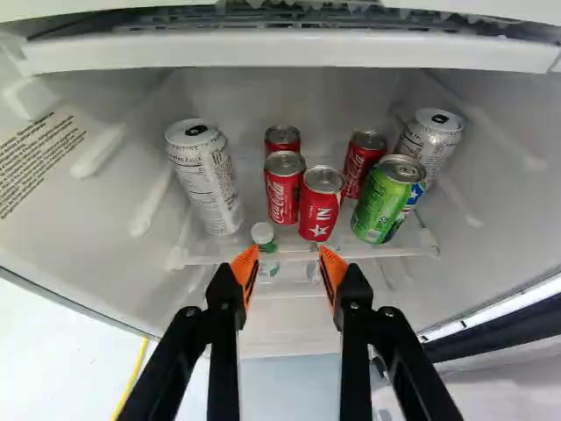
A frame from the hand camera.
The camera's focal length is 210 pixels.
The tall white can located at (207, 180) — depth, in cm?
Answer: Depth: 23.6 cm.
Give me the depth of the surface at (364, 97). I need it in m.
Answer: Its depth is about 0.403 m.
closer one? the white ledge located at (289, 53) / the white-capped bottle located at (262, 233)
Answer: The white ledge is in front.
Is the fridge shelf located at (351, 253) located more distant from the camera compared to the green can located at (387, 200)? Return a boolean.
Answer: true
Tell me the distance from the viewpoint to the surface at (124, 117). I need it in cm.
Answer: Approximately 21.4 cm.
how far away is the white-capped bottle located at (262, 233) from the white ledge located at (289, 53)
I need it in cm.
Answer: Around 28.1 cm, point to point.
